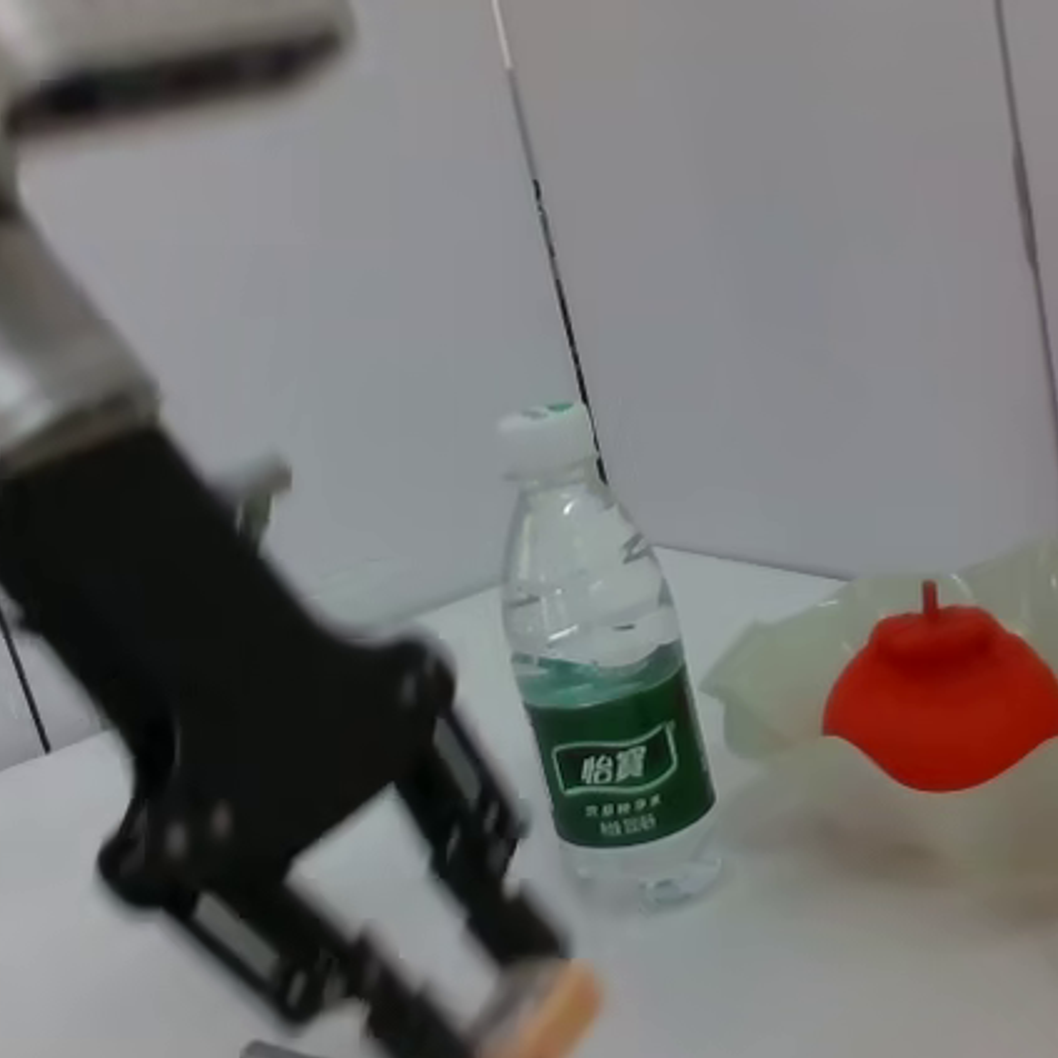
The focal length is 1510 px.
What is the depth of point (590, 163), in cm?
95.0
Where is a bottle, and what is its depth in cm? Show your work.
Pixel: (602, 660)
Edge pixels: (543, 406), (652, 906)
Size in pixels = sqrt((652 - 543)^2 + (906 - 406)^2) = 512 px
Physical size ≈ 17.9 cm
Depth = focal length * physical size / size in pixels = 1510 * 17.9 / 512 = 52.8 cm
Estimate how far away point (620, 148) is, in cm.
91.5
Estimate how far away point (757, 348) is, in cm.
86.3
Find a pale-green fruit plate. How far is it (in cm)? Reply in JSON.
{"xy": [792, 677], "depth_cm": 60.2}
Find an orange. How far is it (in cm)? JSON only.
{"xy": [951, 707], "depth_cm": 51.6}
